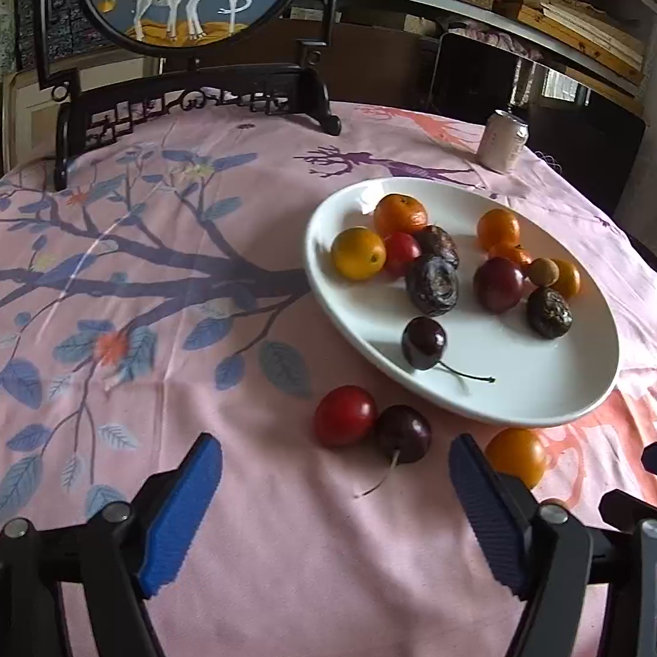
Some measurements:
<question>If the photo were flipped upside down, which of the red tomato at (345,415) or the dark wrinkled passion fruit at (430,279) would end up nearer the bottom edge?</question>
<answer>The dark wrinkled passion fruit.</answer>
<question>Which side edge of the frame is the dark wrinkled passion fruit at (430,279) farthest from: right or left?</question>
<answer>Left.</answer>
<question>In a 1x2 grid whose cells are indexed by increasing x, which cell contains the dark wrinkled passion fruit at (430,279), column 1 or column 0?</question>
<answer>Column 1.</answer>
